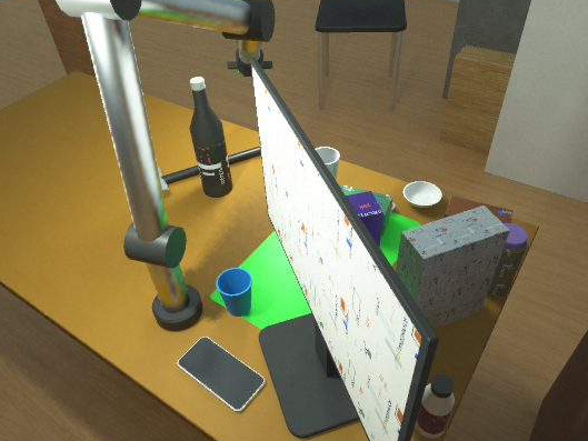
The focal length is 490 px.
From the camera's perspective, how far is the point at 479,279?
85.9 centimetres

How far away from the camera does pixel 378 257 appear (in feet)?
1.405

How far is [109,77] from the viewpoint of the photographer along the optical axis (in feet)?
2.075

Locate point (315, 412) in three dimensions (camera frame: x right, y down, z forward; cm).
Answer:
(3.4, 31.4, 79.9)

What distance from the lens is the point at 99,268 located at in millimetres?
1065

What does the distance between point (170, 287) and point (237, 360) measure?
7.04 inches

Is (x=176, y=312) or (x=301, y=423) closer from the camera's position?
(x=301, y=423)

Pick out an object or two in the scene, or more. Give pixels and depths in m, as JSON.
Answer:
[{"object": "bottle", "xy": [436, 407], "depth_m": 0.710}, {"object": "phone", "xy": [221, 373], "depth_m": 0.858}, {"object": "cup", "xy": [235, 286], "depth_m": 0.966}, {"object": "monitor", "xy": [340, 302], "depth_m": 0.584}]

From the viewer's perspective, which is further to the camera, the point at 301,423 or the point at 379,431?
the point at 301,423

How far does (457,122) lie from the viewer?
7.601 feet

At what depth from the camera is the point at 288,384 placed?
83.6 cm

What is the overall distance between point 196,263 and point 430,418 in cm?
56.8

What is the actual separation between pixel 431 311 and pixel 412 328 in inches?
20.07

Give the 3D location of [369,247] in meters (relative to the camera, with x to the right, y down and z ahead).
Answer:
(0.067, 0.024, 0.439)

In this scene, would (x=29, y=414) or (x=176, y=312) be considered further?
(x=29, y=414)

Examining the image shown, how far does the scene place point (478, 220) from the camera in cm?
81.0

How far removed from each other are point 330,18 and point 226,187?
158.5 cm

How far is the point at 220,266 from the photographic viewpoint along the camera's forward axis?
1.054 m
